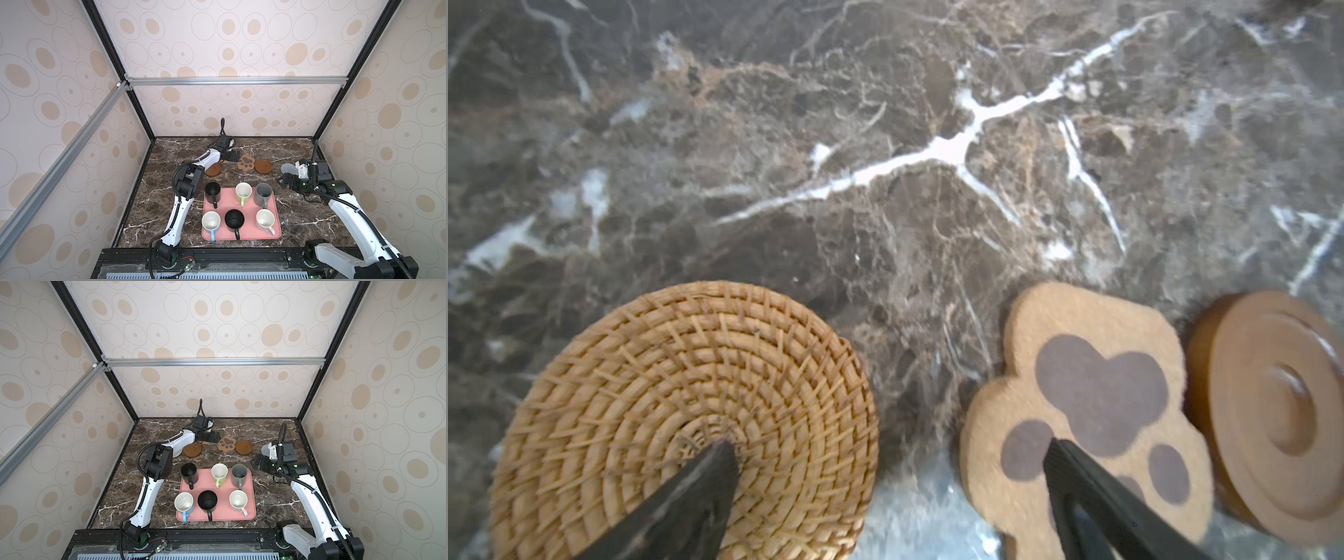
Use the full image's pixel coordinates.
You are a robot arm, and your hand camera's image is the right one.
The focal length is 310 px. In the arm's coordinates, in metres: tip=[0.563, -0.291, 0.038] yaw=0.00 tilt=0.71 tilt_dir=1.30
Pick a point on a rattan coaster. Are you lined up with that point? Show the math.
Rattan coaster: at (680, 389)
Spot straight below the gripper: (880, 449)
Gap right in the picture ≈ -0.065 m
Gap up in the picture ≈ 0.020 m
Picture right, in the arm's axes = (cos(yaw), sin(yaw)) = (cos(0.00), sin(0.00)) = (1.000, 0.000)
Picture up, in the arm's axes = (-sin(yaw), cos(yaw)) = (0.000, 1.000)
Move = gap right × picture right + gap up × picture up = -0.065 × (1.000, 0.000) + 0.020 × (0.000, 1.000) = (-0.065, 0.020) m
New position = tip + move = (0.563, -0.291) + (-0.065, 0.020) = (0.498, -0.271) m
Distance to move = √((-0.065)² + 0.020²) = 0.068 m
Lined up (within 0.02 m)? 0.068 ≥ 0.02, so no
